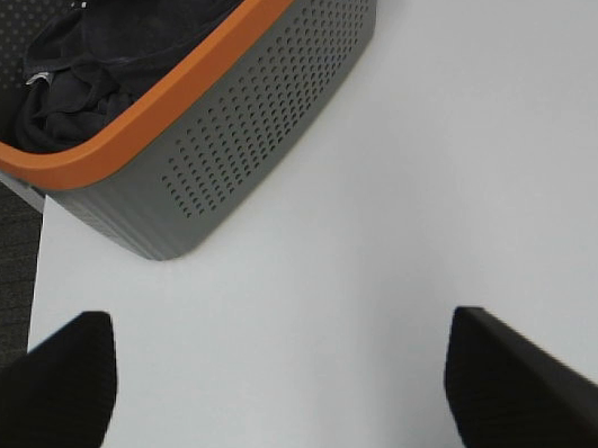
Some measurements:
- How close are the fingertips to the dark charcoal towel at (125, 42), distance-wise?
a. 42.8 centimeters
b. 87.3 centimeters
- a
